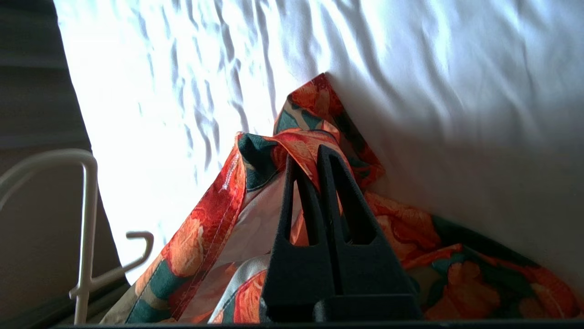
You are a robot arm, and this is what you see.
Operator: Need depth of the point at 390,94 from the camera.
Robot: 30.6 cm
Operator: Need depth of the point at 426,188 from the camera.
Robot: 30.2 cm
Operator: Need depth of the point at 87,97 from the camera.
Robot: 64.3 cm
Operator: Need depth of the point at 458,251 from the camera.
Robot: 27.3 cm
